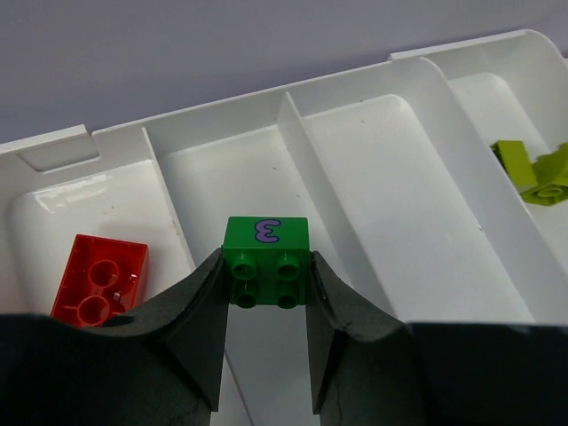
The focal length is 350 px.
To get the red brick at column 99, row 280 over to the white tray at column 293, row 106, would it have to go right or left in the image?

right

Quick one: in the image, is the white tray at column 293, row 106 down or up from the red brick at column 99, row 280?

up

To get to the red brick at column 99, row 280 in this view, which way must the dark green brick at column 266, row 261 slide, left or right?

left

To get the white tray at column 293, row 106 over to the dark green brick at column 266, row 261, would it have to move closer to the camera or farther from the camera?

closer

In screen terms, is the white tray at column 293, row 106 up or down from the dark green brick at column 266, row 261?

up

